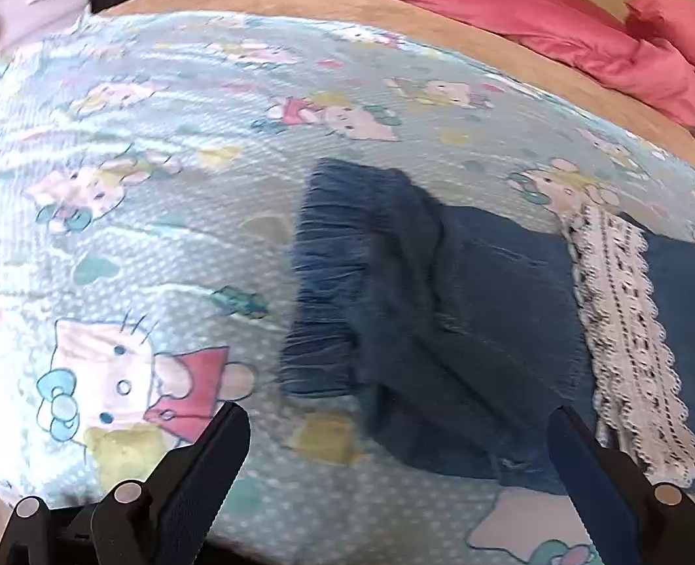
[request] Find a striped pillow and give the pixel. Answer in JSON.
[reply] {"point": null}
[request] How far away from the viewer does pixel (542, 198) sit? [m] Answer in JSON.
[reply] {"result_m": 0.311}
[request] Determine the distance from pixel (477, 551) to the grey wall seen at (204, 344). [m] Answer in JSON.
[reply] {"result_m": null}
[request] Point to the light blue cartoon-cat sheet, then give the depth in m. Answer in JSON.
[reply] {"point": [139, 198], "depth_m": 0.239}
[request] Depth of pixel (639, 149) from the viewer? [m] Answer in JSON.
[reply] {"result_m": 0.451}
